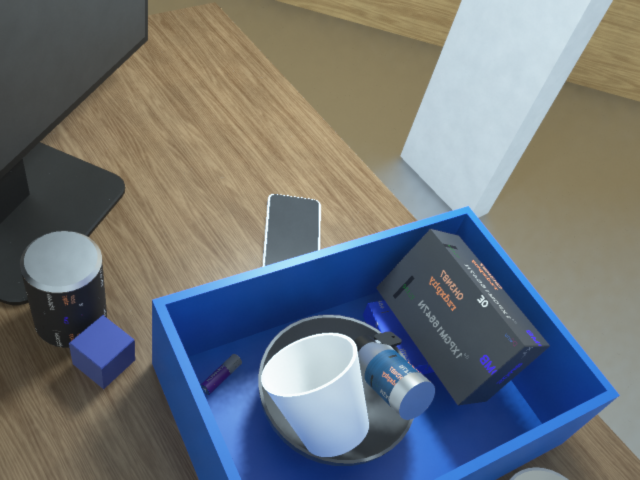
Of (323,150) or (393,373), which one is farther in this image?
(323,150)

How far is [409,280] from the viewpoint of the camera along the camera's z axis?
73.0 centimetres

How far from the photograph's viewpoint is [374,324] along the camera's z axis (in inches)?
30.09

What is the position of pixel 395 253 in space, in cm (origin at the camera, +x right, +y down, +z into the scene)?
(8.7, 1.5, 76.0)

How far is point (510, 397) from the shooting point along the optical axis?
0.761 m

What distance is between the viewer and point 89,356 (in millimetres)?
647

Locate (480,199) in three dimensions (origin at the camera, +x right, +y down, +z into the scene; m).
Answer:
(0.509, -0.128, 2.101)

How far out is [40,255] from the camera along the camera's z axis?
0.632 metres

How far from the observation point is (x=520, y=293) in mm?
723

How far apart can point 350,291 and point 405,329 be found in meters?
0.088

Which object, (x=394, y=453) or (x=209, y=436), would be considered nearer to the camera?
(x=209, y=436)

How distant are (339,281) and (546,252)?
1605 mm

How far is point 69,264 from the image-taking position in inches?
24.87

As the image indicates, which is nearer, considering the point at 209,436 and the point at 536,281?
the point at 209,436

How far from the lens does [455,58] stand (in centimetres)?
196.9

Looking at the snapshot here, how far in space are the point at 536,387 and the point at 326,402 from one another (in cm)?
29.4

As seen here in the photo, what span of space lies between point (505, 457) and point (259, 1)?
2535 mm
